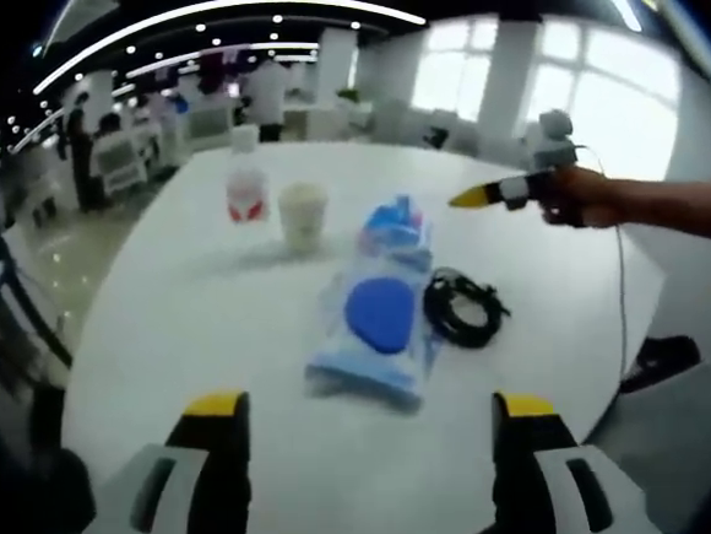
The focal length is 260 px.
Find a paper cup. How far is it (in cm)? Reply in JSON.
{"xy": [302, 216], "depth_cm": 31.8}
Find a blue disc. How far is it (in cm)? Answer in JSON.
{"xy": [379, 317], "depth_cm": 27.4}
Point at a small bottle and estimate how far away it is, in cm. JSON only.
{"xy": [245, 193], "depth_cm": 26.4}
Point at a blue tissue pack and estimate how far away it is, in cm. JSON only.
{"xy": [395, 230], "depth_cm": 36.7}
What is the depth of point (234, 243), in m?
0.355
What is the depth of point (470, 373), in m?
0.247
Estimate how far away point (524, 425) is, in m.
0.077
